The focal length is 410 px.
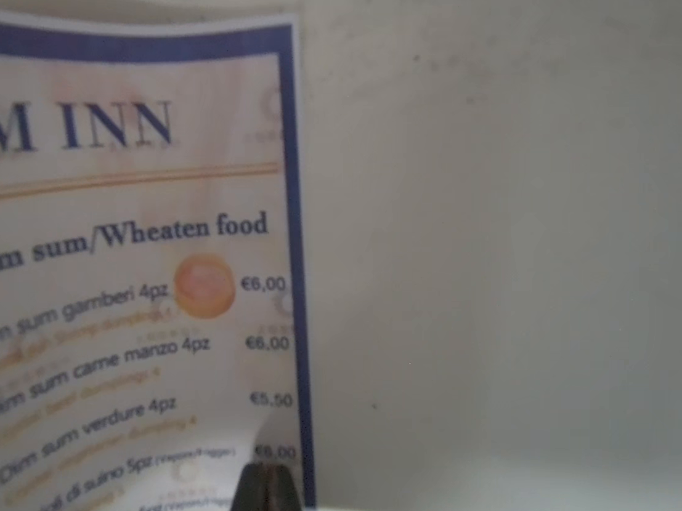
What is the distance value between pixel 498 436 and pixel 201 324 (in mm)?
65

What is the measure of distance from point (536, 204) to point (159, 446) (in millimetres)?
96

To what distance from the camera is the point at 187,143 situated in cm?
7.7

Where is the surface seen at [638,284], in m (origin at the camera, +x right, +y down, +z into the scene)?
(0.049, 0.004, 0.080)

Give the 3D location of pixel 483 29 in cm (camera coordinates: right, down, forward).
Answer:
(2.2, -3.4, 7.0)

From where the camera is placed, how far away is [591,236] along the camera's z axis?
78mm

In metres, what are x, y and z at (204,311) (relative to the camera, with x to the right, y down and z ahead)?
(-0.032, 0.012, 0.091)

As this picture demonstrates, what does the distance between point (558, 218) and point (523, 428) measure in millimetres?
38

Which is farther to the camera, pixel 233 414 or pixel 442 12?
pixel 233 414

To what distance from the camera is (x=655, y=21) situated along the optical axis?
0.235 feet

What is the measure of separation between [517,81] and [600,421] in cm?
5.9

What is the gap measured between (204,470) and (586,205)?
97mm

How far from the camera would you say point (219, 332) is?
9.3cm

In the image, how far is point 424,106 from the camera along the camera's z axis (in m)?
0.073

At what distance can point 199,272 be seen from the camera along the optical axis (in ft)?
0.289

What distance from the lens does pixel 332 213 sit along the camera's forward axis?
0.080 meters

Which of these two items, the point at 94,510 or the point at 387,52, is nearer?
the point at 387,52

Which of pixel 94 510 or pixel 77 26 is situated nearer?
pixel 77 26

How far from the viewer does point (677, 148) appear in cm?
7.5

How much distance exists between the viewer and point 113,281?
83mm

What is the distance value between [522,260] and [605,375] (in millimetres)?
25
